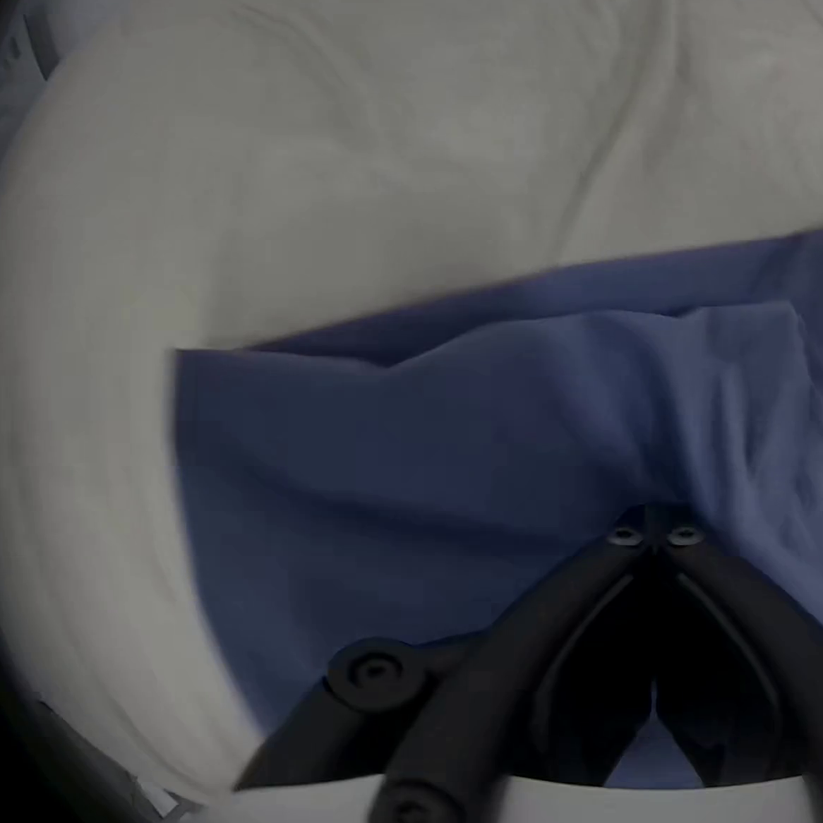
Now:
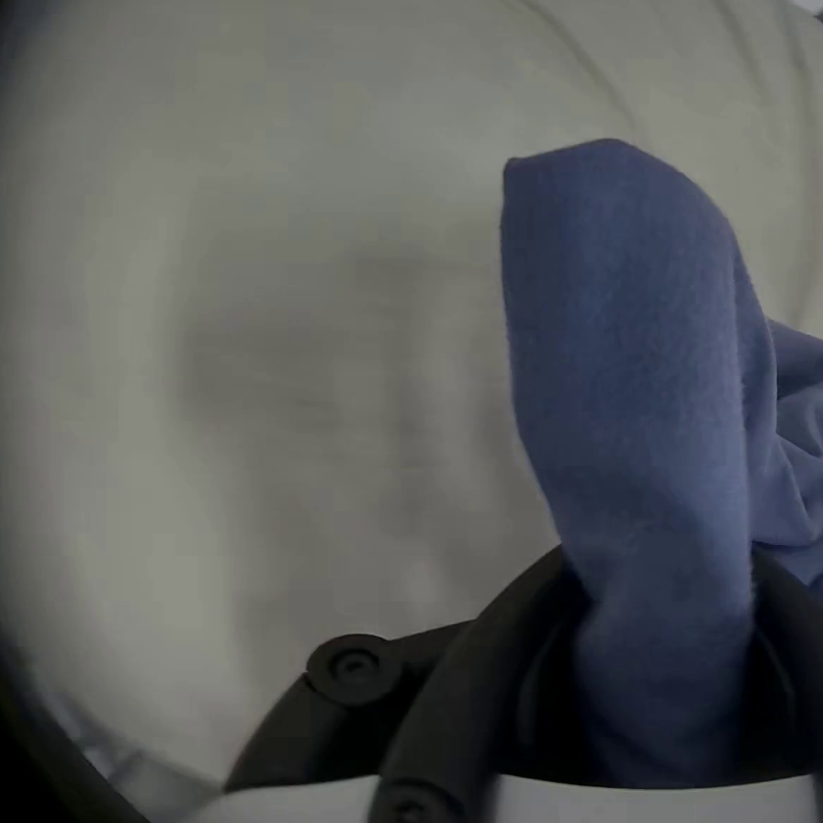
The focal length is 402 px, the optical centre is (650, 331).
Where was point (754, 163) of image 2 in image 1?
[536, 39]
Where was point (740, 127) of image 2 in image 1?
[522, 9]
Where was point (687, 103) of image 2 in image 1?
[437, 13]
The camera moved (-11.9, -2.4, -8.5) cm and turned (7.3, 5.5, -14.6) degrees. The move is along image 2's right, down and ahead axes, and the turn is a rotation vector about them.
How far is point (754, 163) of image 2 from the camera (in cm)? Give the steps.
In image 1: (536, 39)
Lens distortion: too large to triangulate
Depth ≈ 27.8 cm
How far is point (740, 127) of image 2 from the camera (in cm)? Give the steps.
In image 1: (522, 9)
Lens distortion: too large to triangulate
Depth ≈ 28.8 cm
